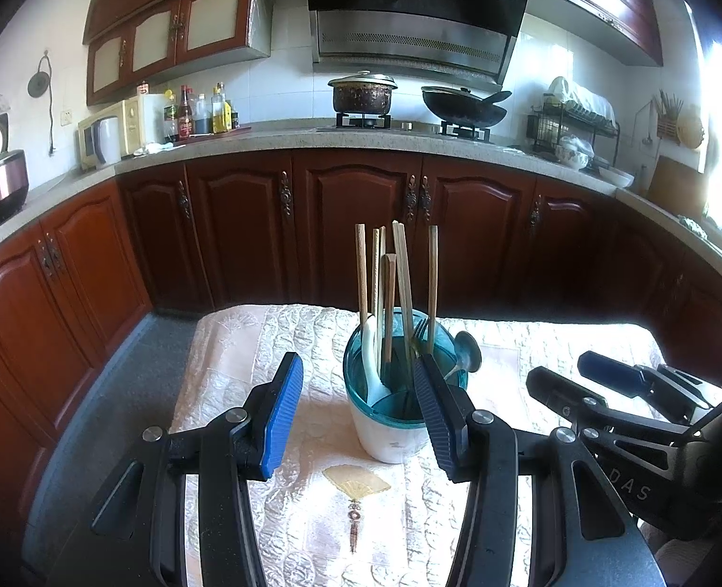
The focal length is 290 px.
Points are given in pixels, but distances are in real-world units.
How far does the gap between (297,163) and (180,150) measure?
16.96 inches

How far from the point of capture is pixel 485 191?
32.83 inches

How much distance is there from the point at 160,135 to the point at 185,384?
1.25 m

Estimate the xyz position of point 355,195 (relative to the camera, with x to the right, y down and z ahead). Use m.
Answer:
(-0.016, -0.303, 0.870)

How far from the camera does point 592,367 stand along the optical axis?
0.15 meters

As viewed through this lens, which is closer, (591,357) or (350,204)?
(591,357)

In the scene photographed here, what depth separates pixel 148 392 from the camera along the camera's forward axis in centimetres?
86.4

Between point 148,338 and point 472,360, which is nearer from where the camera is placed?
point 472,360

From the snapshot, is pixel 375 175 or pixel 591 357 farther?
pixel 375 175

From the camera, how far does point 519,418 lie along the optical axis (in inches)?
13.12

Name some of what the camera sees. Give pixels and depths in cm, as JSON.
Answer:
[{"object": "L-shaped speckled stone countertop", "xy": [276, 141], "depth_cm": 76.2}, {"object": "cream microwave oven", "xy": [131, 128], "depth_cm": 84.1}, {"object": "blackened lidded metal stockpot", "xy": [362, 94], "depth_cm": 82.5}, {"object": "black wok", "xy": [463, 107], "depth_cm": 81.9}]

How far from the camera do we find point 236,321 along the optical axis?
414mm

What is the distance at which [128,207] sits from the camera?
34.41 inches

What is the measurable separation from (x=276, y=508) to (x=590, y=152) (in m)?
1.60

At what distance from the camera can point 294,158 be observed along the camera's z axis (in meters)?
0.81

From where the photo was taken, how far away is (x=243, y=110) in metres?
1.16

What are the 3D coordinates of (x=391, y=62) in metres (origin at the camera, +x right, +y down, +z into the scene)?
(0.140, -1.033, 1.002)

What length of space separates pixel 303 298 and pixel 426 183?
0.61 meters
